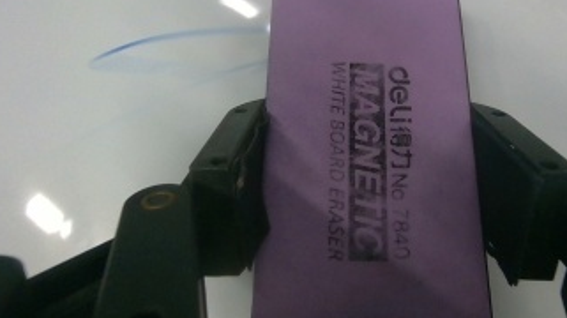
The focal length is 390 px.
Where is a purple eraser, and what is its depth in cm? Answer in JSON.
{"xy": [371, 257], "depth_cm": 7.8}
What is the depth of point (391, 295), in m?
0.075
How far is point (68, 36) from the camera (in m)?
0.133
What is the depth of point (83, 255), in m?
0.062
